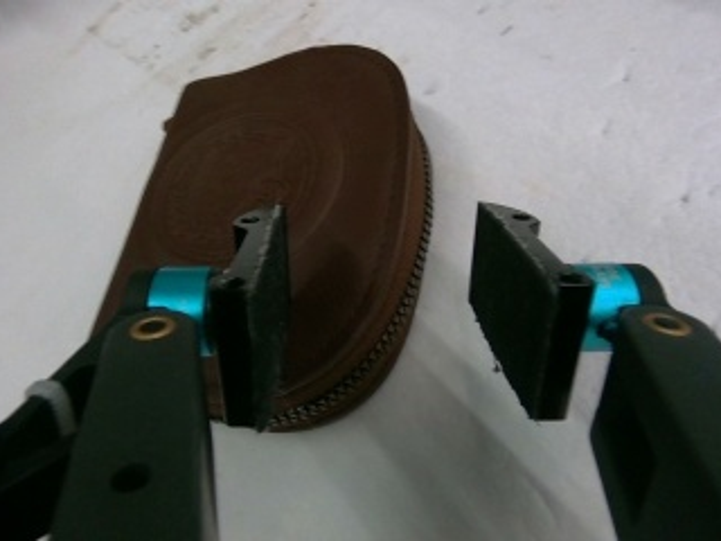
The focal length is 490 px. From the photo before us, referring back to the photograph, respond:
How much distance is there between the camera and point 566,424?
0.104m

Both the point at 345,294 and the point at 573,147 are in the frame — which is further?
the point at 573,147

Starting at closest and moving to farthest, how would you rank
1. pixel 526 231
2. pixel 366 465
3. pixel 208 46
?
pixel 526 231 → pixel 366 465 → pixel 208 46

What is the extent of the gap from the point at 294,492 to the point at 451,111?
117 millimetres

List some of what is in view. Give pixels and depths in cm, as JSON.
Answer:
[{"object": "pouch", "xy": [316, 170], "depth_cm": 12.2}]

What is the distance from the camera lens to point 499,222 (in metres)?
0.091

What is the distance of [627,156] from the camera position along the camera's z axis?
12.8 cm

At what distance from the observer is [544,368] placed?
7.7 cm

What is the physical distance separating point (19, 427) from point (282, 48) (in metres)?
0.174

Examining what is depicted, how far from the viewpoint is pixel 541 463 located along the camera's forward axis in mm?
102

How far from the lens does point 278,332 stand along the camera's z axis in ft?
0.297

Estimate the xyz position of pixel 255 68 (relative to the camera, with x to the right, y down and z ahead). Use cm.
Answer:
(-3.3, -6.3, 15.0)

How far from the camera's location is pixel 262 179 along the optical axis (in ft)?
0.413

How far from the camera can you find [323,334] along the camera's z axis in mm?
105

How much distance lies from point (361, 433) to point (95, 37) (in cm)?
25.5

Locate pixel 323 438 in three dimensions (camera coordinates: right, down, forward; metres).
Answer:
(-0.009, 0.041, 0.118)

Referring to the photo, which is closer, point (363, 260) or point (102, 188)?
point (363, 260)

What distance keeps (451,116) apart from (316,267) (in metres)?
0.074
